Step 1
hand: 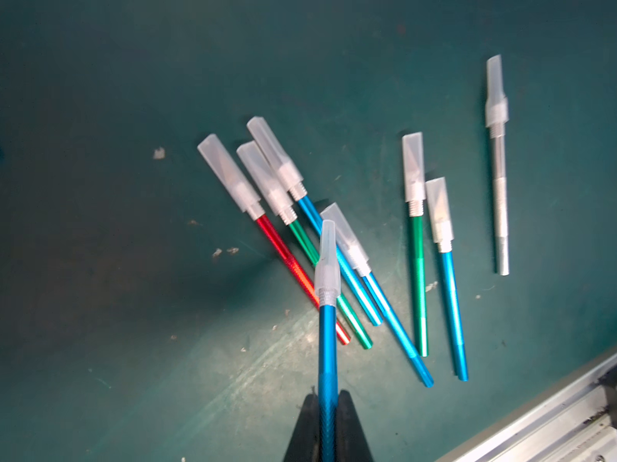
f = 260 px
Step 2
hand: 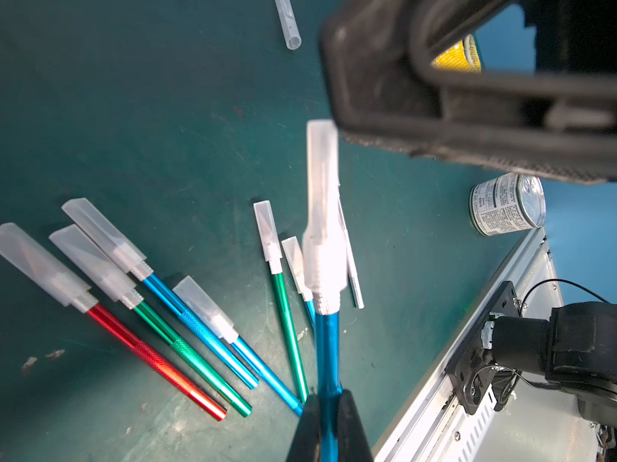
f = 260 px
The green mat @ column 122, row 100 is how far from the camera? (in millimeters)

160 mm

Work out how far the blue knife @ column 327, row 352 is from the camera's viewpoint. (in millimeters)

81 mm

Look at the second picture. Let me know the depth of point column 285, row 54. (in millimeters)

219 mm

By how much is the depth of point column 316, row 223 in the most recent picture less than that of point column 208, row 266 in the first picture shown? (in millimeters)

78 mm

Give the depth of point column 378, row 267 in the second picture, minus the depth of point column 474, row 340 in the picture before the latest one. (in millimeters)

58 mm

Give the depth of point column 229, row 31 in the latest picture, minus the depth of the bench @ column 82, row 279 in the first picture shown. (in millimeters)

50 mm

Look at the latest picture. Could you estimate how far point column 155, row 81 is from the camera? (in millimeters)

170 mm

